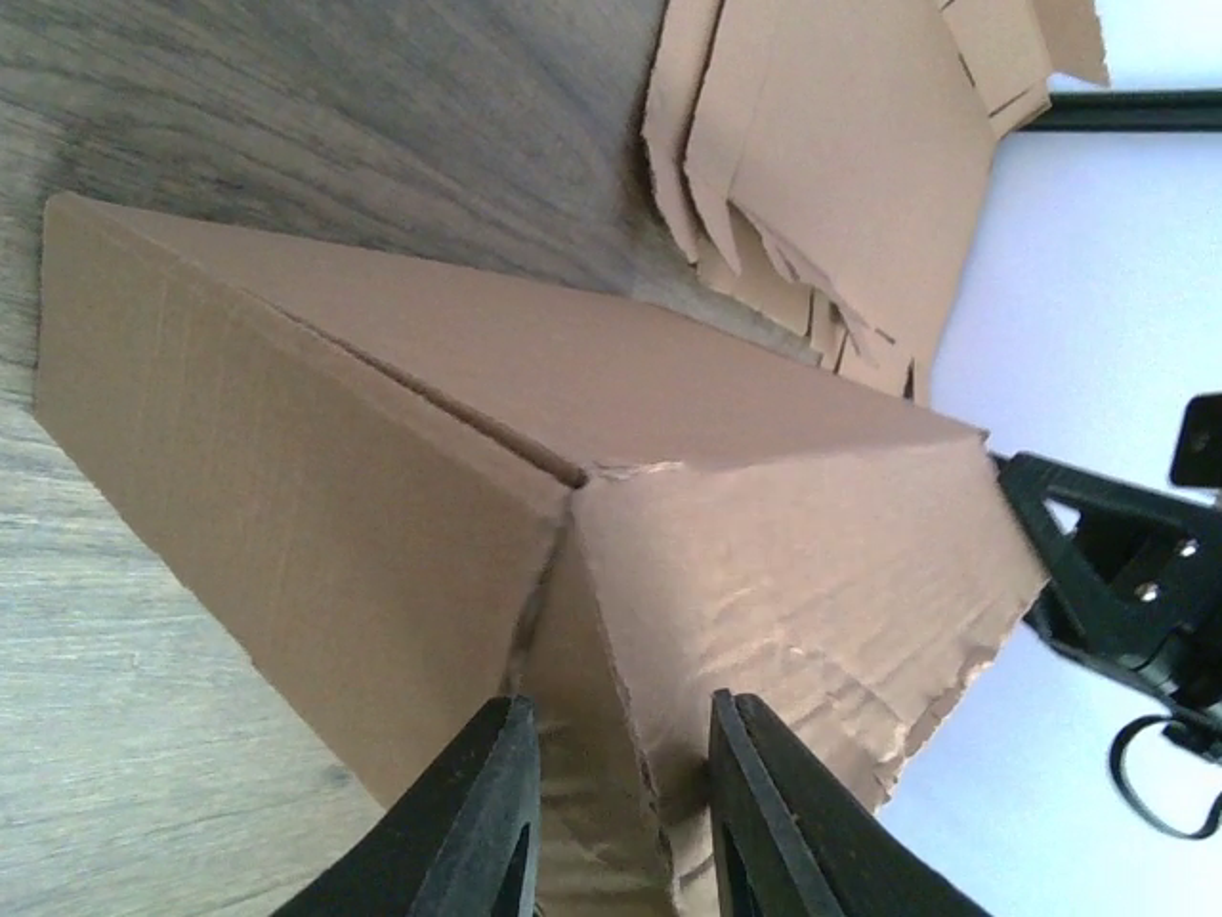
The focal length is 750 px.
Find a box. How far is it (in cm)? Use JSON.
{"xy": [443, 486], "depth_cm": 10.6}
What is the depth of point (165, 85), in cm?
20.6
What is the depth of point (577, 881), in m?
0.098
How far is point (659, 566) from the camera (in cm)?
10.3
